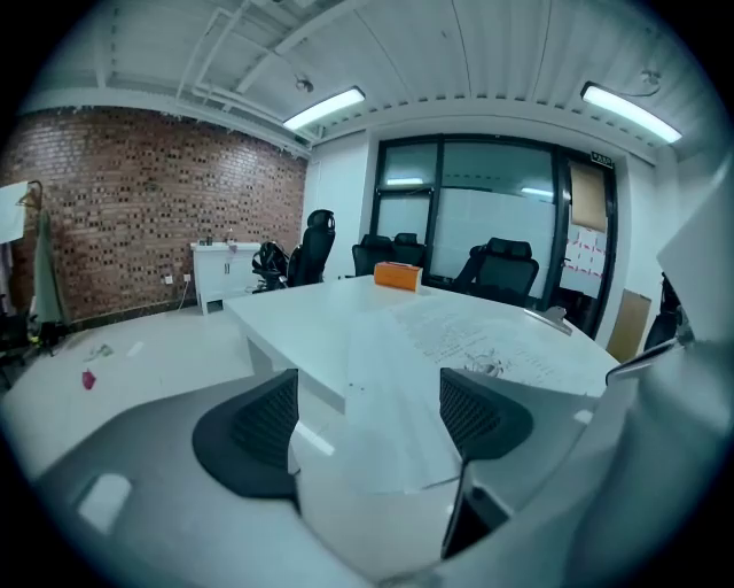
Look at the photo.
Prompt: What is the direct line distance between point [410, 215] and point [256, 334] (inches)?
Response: 98.8

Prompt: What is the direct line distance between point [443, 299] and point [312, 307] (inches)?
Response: 15.0

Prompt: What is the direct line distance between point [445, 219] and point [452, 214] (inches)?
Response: 4.7

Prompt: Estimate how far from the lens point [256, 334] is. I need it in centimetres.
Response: 21.0

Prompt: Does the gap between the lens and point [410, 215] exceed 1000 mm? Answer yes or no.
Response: yes

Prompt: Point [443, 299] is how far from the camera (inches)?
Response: 19.9

